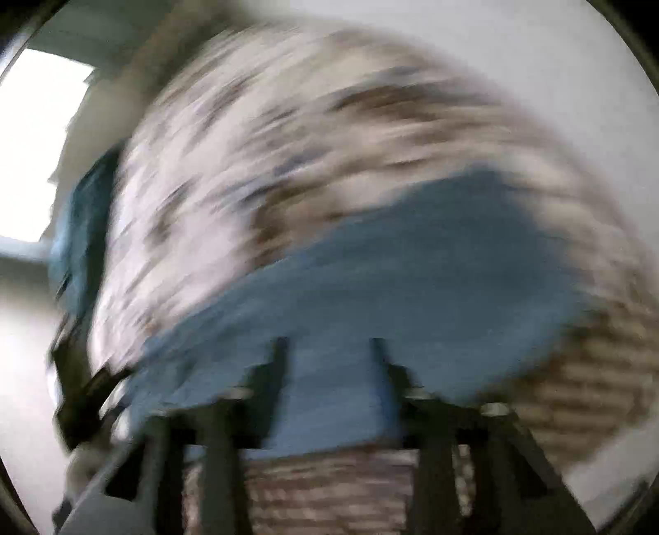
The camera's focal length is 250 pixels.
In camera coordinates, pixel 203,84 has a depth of 29.6 centimetres.
